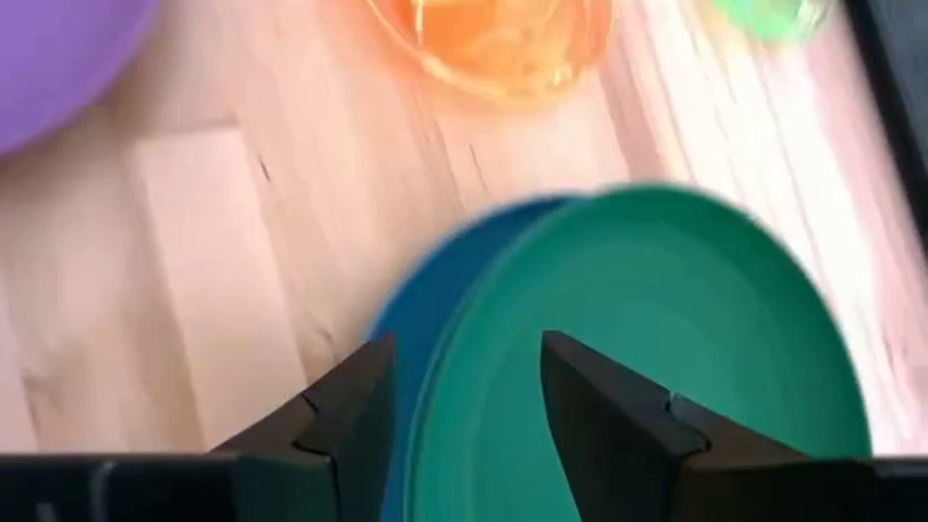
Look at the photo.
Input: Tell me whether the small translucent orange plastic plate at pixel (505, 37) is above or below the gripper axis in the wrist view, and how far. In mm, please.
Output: 75 up
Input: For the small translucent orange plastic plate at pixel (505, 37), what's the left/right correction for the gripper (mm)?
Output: 31 right
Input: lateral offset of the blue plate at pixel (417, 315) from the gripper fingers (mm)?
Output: 17 left
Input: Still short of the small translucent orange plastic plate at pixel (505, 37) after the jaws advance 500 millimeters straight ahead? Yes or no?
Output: No.
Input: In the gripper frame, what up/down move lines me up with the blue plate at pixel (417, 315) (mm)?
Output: 43 down
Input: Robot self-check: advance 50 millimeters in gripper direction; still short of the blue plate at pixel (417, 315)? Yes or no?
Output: Yes.
